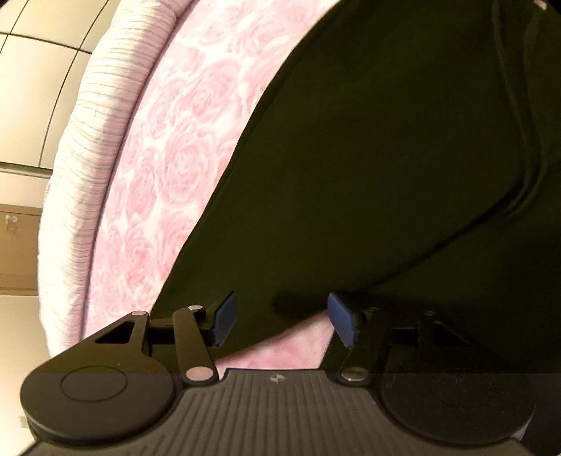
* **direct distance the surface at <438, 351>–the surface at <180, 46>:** 58.7 centimeters
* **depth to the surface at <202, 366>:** 6.1 centimeters
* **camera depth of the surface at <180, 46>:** 38.5 centimeters
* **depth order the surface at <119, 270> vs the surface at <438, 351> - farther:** the surface at <119, 270>
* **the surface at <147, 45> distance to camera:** 40.6 centimeters
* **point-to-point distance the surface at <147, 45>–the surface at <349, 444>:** 68.4 centimeters
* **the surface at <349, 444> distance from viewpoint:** 3.6 centimeters
